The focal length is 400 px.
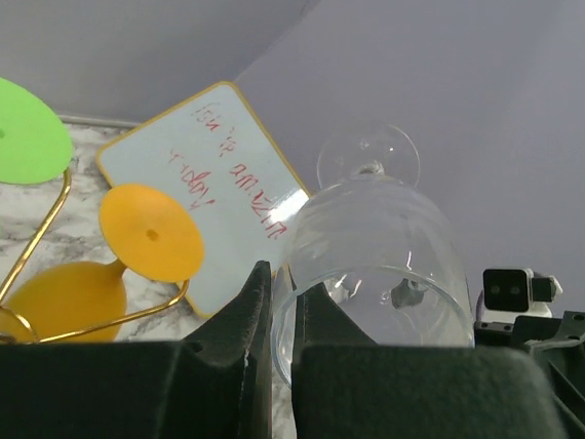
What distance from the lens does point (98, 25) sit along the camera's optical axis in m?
0.59

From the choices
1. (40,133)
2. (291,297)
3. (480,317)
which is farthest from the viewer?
(480,317)

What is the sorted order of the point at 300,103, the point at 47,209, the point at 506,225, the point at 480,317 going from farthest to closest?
the point at 300,103 → the point at 506,225 → the point at 47,209 → the point at 480,317

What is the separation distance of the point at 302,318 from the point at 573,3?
0.79 m

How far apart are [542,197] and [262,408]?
0.76 m

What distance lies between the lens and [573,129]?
0.65m

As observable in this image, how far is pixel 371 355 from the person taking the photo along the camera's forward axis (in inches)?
1.29

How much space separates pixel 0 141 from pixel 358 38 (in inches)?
28.46

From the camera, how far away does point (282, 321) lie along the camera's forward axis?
0.12 metres

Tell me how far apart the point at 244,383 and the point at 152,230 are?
224 millimetres

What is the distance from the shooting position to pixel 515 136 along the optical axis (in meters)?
0.69

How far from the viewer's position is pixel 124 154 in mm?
705

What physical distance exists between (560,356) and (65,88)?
769 millimetres

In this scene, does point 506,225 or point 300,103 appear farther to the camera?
point 300,103

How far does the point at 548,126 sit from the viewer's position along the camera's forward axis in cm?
66.5

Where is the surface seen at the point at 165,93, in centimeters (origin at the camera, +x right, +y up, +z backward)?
(-26.4, 26.2, -84.5)

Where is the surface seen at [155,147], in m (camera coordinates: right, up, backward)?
(-0.240, 0.127, -0.713)

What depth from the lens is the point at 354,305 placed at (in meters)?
0.15

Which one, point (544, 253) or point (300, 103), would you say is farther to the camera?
point (300, 103)

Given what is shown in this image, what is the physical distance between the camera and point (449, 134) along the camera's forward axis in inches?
29.23

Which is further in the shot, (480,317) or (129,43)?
(129,43)

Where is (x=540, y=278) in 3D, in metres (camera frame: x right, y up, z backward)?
(0.234, -0.056, -0.367)

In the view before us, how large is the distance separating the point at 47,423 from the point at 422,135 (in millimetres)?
802
